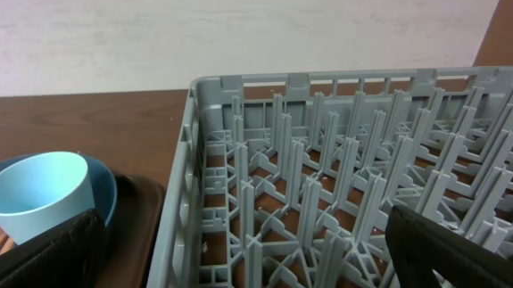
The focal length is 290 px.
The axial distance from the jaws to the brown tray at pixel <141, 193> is 21 centimetres.
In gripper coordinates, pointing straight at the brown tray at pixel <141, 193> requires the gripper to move down.
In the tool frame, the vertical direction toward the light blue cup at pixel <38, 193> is down.
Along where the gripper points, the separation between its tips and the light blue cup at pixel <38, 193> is 15 centimetres.
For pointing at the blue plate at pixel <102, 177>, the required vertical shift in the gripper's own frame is down.
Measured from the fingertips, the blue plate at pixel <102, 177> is 26 centimetres away.
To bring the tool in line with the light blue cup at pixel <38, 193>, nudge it left.
